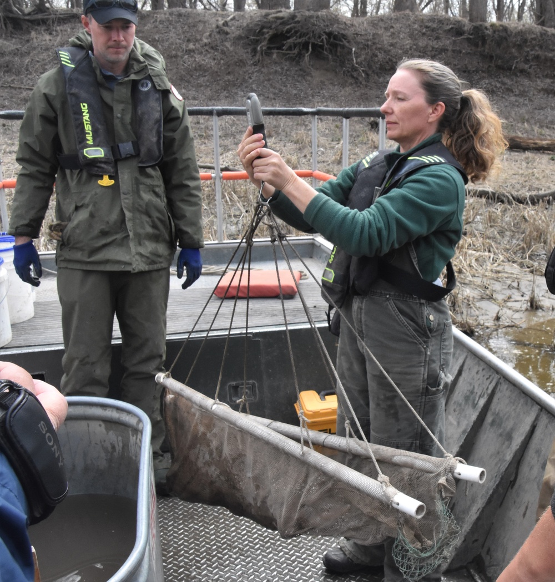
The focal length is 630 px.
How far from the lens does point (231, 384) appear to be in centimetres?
357

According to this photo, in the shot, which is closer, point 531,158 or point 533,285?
point 533,285

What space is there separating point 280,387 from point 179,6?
835 inches

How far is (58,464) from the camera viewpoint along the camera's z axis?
1.24m

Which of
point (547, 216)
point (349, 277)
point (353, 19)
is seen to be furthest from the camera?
point (353, 19)

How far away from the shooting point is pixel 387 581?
228 cm

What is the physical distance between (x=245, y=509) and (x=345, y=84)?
677 inches

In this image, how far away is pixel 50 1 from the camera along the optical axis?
787 inches

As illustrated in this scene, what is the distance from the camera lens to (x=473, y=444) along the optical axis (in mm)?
2959

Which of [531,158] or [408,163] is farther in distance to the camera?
[531,158]

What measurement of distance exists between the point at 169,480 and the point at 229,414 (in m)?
0.55

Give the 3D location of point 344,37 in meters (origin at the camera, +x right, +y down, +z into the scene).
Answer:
(1.99, -7.47, 18.55)

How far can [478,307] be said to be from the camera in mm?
7133

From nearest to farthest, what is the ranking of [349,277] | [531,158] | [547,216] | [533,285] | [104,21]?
[349,277] < [104,21] < [533,285] < [547,216] < [531,158]

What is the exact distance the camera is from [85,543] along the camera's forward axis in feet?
7.98

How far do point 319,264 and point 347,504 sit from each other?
121 inches

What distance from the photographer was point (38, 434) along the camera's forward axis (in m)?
1.19

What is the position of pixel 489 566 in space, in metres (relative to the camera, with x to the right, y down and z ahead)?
(0.88, 1.14, 2.60)

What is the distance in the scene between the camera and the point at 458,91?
7.14ft

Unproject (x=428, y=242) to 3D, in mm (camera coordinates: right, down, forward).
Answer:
(512, -163, 2133)

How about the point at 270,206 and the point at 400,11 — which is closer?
the point at 270,206

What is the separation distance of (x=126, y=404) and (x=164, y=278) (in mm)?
1018

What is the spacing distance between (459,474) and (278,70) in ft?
57.7
